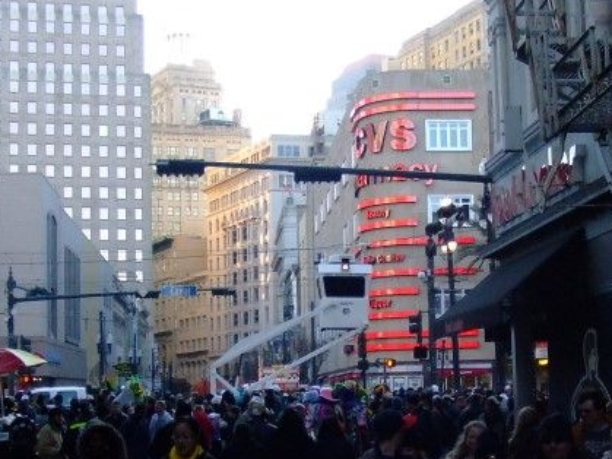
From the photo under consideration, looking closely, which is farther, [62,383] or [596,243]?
[62,383]

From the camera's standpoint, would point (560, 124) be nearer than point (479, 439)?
No

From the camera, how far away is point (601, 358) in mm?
17065

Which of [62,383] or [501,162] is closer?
[501,162]

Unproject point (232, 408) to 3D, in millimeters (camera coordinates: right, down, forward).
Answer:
(-1106, 2711, 18226)

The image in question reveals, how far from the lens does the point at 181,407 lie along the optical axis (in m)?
13.1

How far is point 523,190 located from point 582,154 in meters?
3.21

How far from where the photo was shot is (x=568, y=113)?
1488 cm

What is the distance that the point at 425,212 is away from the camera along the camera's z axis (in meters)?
77.0

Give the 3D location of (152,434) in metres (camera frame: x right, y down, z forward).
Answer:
(-2.26, 3.02, 17.68)

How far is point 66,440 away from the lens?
53.4 feet

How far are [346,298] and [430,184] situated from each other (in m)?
40.1

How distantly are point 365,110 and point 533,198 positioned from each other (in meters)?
60.5

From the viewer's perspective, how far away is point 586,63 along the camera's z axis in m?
14.6

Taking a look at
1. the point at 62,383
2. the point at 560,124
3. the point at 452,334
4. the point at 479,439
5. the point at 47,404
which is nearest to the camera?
the point at 479,439

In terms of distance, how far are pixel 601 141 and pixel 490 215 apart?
35.0ft

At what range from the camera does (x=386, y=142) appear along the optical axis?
78.5 meters

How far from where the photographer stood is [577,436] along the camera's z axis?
948cm

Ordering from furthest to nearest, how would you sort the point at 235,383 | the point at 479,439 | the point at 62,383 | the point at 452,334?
the point at 62,383, the point at 235,383, the point at 452,334, the point at 479,439

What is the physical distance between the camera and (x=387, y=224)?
253 feet

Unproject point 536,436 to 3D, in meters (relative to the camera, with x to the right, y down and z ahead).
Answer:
(1.30, 1.17, 6.79)

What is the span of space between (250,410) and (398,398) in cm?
936

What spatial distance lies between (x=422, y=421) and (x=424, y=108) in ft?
203
